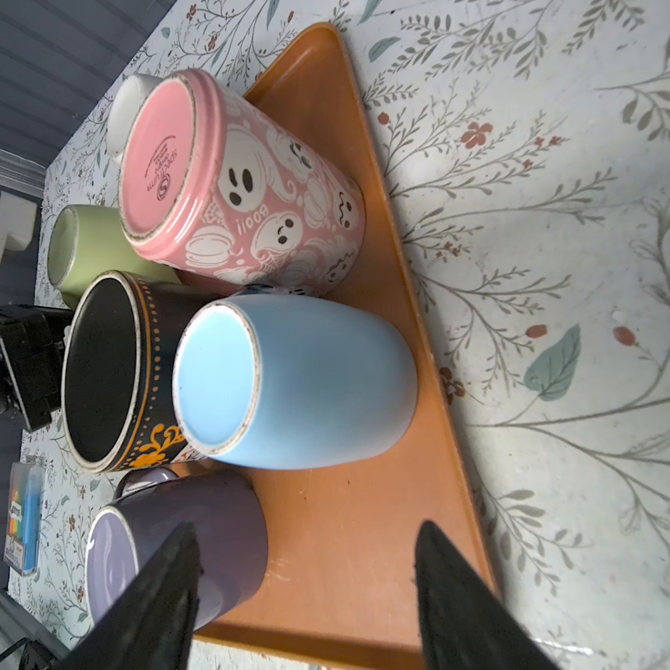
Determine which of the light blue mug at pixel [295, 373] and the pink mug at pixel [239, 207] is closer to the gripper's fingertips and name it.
the light blue mug
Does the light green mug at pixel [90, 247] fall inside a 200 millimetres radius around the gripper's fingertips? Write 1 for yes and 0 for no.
0
